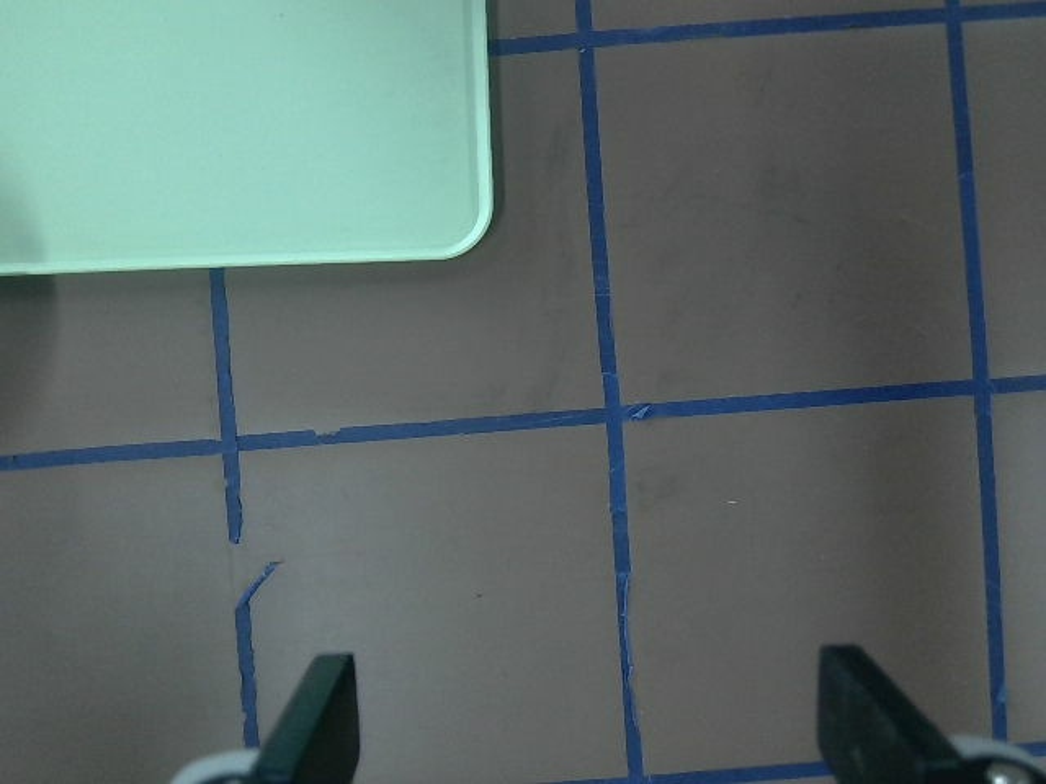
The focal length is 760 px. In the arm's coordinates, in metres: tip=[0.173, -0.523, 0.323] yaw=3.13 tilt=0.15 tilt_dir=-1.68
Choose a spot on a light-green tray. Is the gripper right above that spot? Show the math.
Light-green tray: pixel (180, 131)
Spot straight below the gripper: (543, 510)
Gap right in the picture: about -0.224 m
Gap up in the picture: about 0.243 m
Picture right, in the arm's axes = (cos(yaw), sin(yaw)) = (cos(3.13), sin(3.13)) = (-1.000, 0.012)
Picture up, in the arm's axes = (-sin(yaw), cos(yaw)) = (-0.012, -1.000)
Move = gap right * picture right + gap up * picture up = -0.224 * (-1.000, 0.012) + 0.243 * (-0.012, -1.000) = (0.221, -0.246) m
Goal = tip + move = (0.173, -0.523) + (0.221, -0.246) = (0.394, -0.769) m
Length of the move = sqrt(0.221^2 + (-0.246)^2) = 0.331 m
Lined up (within 0.02 m)? 0.331 >= 0.02, so no
